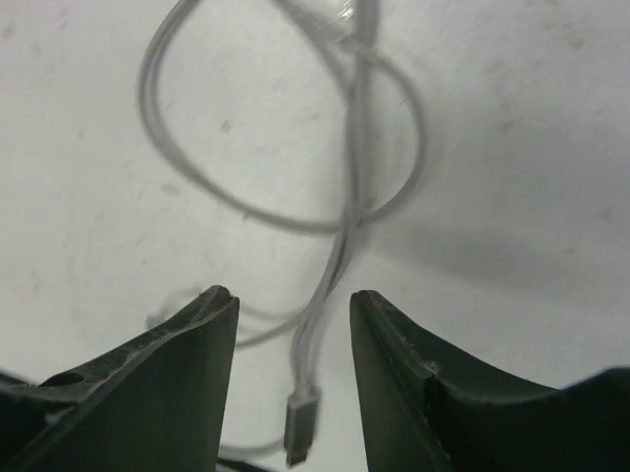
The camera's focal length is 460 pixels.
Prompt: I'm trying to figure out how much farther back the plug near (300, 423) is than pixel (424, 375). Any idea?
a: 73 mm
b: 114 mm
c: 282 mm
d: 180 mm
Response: d

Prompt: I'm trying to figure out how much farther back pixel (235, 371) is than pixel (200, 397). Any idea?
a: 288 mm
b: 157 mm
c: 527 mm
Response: b

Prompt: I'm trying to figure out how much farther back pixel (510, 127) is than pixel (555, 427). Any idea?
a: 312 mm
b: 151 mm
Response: b

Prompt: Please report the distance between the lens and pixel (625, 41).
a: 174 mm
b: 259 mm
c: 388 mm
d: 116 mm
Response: a

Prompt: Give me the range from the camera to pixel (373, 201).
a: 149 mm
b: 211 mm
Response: b

